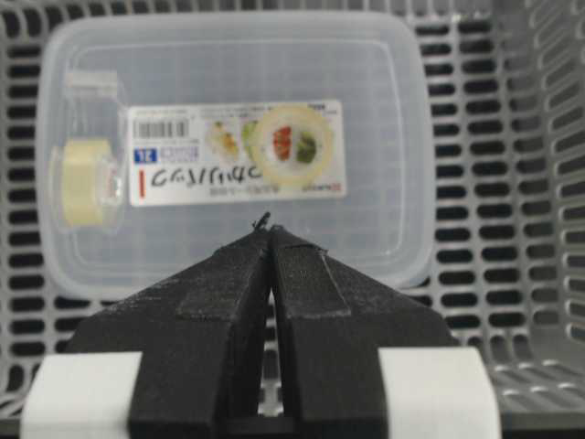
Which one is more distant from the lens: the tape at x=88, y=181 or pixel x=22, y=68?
Pixel x=22, y=68

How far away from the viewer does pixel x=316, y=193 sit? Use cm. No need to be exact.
30 cm

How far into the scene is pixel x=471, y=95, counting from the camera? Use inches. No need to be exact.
15 in

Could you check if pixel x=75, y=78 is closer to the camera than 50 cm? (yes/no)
Yes

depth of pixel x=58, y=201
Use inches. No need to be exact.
10 in

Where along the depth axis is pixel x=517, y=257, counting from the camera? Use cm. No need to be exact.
38 cm

